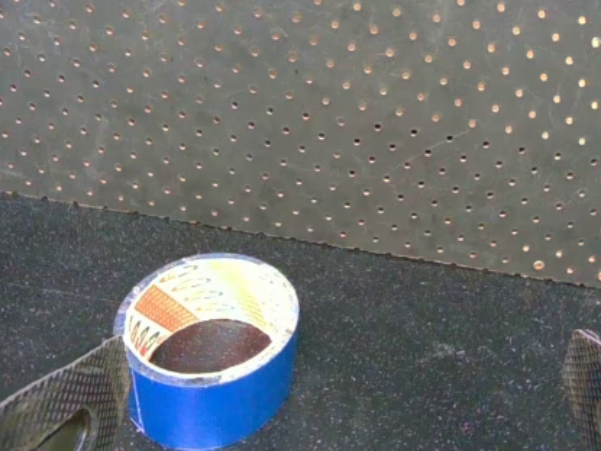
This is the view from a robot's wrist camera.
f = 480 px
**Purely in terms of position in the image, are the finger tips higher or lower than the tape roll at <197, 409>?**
higher

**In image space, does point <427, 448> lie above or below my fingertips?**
below

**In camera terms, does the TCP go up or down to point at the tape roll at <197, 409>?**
down

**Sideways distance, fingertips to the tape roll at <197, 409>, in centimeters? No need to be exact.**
7 to the left

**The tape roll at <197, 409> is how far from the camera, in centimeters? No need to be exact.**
21

